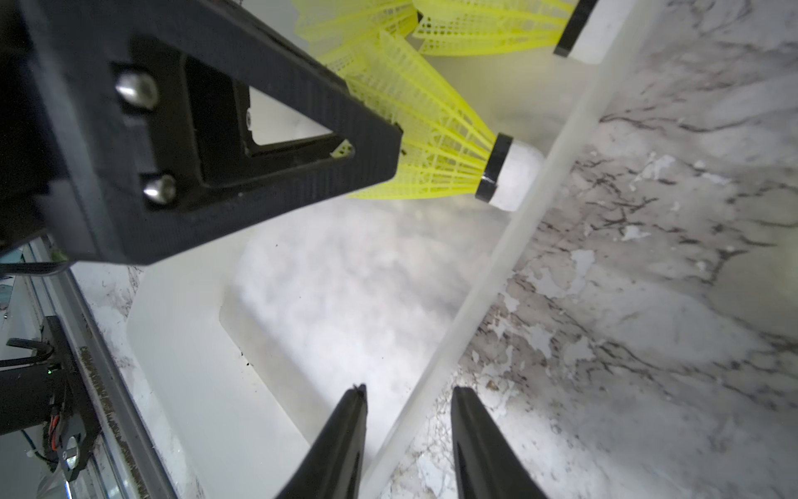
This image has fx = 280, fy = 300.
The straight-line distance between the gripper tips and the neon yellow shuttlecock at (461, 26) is 13.5 cm.
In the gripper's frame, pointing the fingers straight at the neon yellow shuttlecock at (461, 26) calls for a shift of 2.3 cm right and 11.2 cm up.
